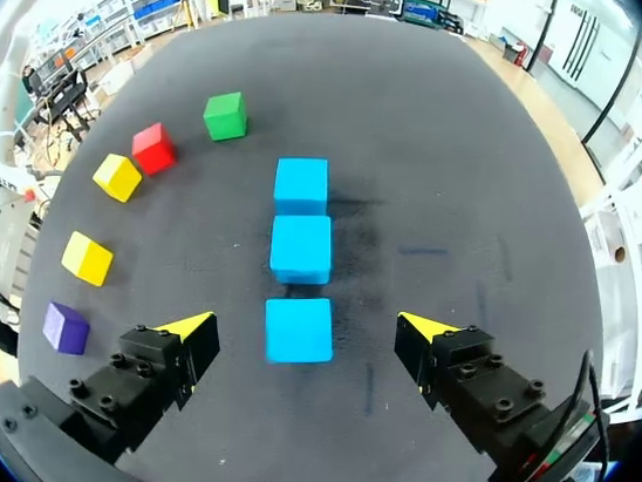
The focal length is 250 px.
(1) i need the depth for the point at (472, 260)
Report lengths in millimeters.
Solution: 153 millimetres
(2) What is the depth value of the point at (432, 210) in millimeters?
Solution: 169 millimetres
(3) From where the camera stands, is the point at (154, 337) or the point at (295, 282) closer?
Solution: the point at (154, 337)
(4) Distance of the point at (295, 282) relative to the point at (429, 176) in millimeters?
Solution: 133 millimetres
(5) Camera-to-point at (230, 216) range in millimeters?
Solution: 164 millimetres
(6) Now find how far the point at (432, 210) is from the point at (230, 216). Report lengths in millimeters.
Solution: 146 millimetres
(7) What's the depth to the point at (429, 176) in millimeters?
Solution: 182 millimetres
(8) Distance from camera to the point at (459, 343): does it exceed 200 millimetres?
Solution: nope
